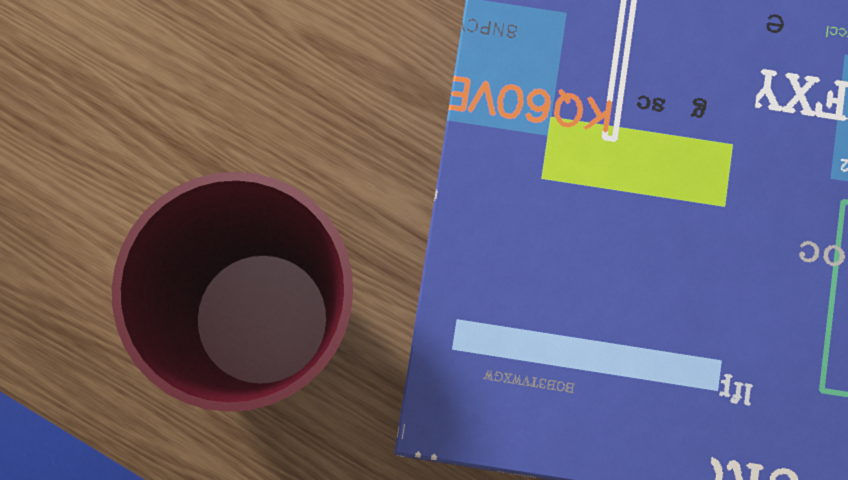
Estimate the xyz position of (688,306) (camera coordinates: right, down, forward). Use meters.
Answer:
(0.095, 0.024, 0.533)

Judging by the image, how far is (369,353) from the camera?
58.5cm

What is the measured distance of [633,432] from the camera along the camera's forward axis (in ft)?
1.73

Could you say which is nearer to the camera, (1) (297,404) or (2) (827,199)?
(2) (827,199)

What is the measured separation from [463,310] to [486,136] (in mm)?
64

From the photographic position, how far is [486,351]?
53.0 cm

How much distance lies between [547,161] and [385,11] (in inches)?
4.33

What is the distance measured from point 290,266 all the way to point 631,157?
0.14m

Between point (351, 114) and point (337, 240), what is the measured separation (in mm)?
115

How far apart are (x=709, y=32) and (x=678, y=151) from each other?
4.7cm

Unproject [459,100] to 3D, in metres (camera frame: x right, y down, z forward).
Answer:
(0.013, -0.051, 0.545)

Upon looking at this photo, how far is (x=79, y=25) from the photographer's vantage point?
606 mm

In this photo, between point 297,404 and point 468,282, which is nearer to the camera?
point 468,282

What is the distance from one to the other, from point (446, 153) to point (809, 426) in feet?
0.53

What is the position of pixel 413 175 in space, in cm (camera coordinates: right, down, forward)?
(-0.4, -2.6, 59.6)

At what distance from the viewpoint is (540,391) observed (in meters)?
0.53

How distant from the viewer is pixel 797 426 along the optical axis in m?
0.53

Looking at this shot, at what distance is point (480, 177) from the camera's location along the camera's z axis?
0.54 metres

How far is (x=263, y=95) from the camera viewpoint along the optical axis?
0.60m

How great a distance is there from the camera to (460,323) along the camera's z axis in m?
0.53
